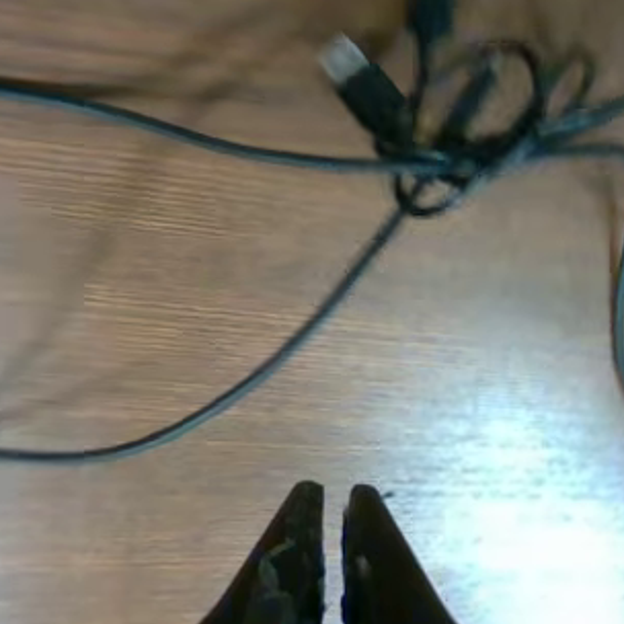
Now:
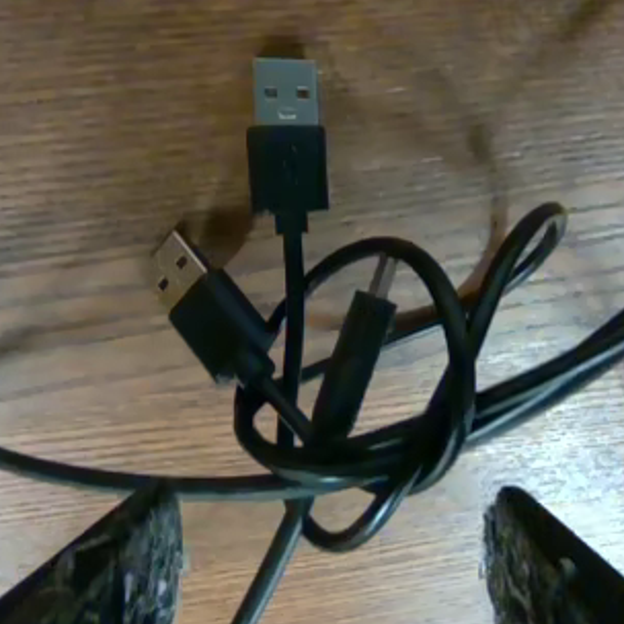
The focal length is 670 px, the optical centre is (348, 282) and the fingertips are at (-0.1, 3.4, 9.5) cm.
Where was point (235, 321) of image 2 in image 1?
[383, 93]
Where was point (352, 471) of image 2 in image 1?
[456, 153]
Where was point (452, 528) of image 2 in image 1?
[467, 323]
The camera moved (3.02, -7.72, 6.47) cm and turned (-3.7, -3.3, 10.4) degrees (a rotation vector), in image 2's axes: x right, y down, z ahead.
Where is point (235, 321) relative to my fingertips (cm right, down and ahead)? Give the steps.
Same point in image 1: (383, 93)
Lens distortion: small
Corrected for the turn = (383, 93) rotated by (3.7, 3.3, -10.4) degrees = (383, 38)
Parallax in y = 38 - 321 = -283 px
Pixels from centre = 38 - 282 = -244 px
Depth = (focal length * move down - pixels from centre * move ahead) / parallax = (670 * (-7.72) - (-244) * 6.47) / (-283) = (-5172.4 - (-1578.68)) / (-283) = -3593.72 / (-283) = 12.7 cm
Right of the camera = (x - centre x) * depth / focal length = (235 - 348) * 12.7 / 670 = -2.1 cm
Down from the camera = (y - centre y) * depth / focal length = (321 - 282) * 12.7 / 670 = 0.7 cm
From the fingertips = (right, down, depth) - fingertips = (-2.1, 0.7, 12.7) - (-0.1, 3.4, 9.5) = (-2.0, -2.7, 3.2) cm
If I closed now, would that point be between the fingertips? no
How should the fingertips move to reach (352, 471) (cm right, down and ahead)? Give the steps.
Same point in image 1: (456, 153)
Lens distortion: small
Corrected for the turn = (456, 153) rotated by (3.7, 3.3, -10.4) degrees = (468, 85)
Parallax in y = 85 - 471 = -386 px
Pixels from centre = 85 - 282 = -197 px
Depth = (focal length * move down - pixels from centre * move ahead) / parallax = (670 * (-7.72) - (-197) * 6.47) / (-386) = (-5172.4 - (-1274.59)) / (-386) = -3897.81 / (-386) = 10.1 cm
Right of the camera = (x - centre x) * depth / focal length = (352 - 348) * 10.1 / 670 = 0.1 cm
Down from the camera = (y - centre y) * depth / focal length = (471 - 282) * 10.1 / 670 = 2.8 cm
From the fingertips = (right, down, depth) - fingertips = (0.1, 2.8, 10.1) - (-0.1, 3.4, 9.5) = (0.2, -0.6, 0.6) cm
If I closed now, would that point be between the fingertips? maybe
